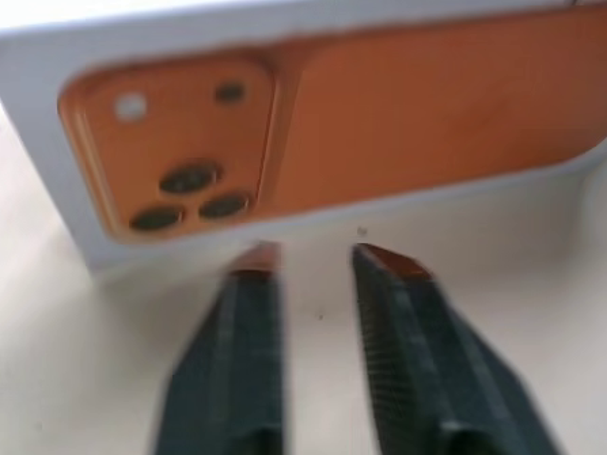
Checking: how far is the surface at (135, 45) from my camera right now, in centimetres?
8.2 centimetres

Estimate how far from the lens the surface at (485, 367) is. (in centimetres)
6.7 centimetres

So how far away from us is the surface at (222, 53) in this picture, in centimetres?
8.8 centimetres

